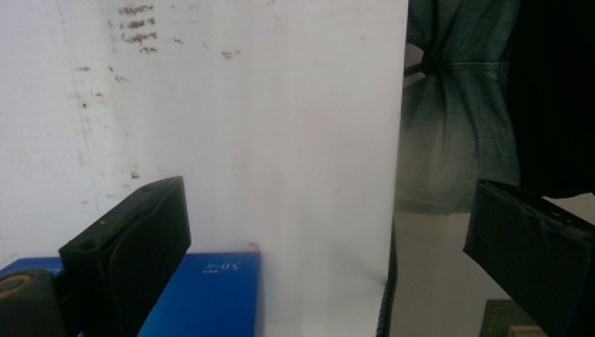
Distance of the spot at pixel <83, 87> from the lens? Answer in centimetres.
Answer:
27.3 centimetres.
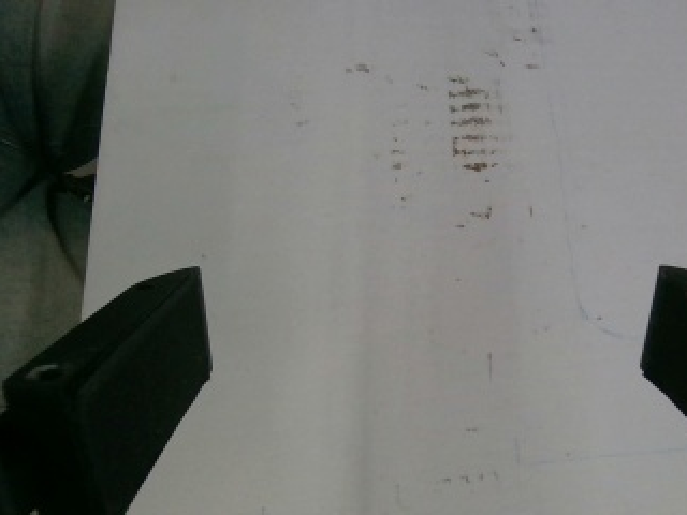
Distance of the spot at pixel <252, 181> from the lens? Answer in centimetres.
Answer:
29.8 centimetres.
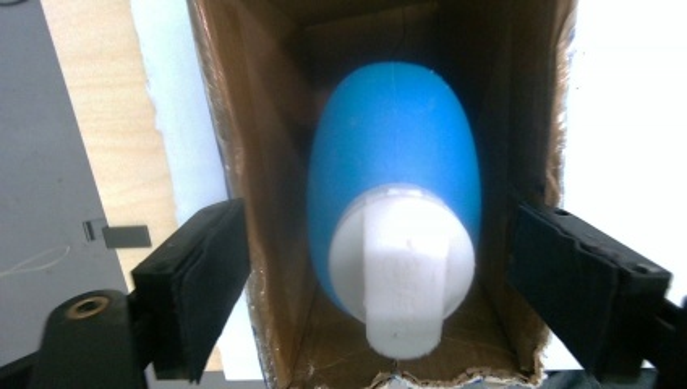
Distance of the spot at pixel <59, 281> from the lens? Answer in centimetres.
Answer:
113.8 centimetres.
